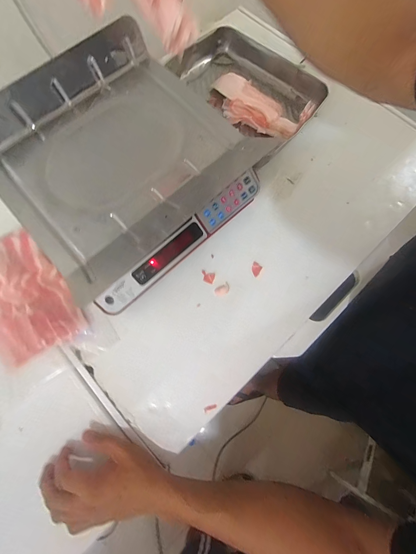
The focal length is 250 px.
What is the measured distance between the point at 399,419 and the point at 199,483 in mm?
304

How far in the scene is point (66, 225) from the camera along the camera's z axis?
1.188 feet

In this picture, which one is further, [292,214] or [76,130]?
[292,214]

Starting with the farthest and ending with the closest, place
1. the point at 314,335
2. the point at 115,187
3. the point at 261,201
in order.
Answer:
the point at 261,201, the point at 314,335, the point at 115,187

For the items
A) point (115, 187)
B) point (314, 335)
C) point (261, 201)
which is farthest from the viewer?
point (261, 201)

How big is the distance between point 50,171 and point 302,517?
0.600 metres

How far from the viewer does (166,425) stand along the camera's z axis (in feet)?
1.294

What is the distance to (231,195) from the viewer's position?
438mm

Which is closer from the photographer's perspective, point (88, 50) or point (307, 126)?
point (88, 50)

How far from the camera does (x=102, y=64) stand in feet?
1.372

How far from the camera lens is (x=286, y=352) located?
43.1 centimetres

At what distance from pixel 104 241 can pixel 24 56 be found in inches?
16.85

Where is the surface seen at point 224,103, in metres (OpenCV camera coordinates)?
(0.035, -0.380, 0.549)

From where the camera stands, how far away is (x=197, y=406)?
40.4cm

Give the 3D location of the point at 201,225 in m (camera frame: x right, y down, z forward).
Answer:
(-0.012, -0.087, 0.424)

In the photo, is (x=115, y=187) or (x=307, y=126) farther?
(x=307, y=126)

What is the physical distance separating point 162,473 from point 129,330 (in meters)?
0.212

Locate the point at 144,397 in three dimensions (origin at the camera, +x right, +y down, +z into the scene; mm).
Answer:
(-104, 196, 406)

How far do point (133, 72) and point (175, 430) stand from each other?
60.9 cm

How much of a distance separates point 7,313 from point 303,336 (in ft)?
1.621

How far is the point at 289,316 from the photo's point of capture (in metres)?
0.449

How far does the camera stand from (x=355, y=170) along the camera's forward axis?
511 millimetres

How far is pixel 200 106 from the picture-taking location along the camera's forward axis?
1.364 feet
